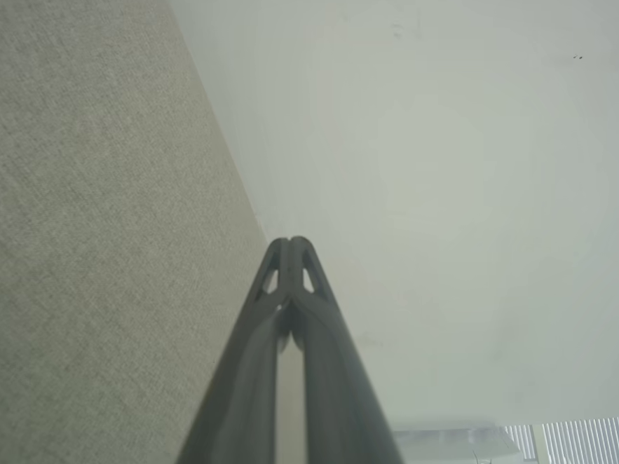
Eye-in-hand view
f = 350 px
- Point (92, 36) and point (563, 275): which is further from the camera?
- point (563, 275)
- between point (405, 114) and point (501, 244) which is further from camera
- point (501, 244)
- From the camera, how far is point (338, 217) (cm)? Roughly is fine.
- 69cm
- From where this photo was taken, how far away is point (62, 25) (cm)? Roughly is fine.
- 18cm
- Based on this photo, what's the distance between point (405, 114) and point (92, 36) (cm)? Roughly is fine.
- 48cm
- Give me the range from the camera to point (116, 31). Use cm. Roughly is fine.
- 22cm
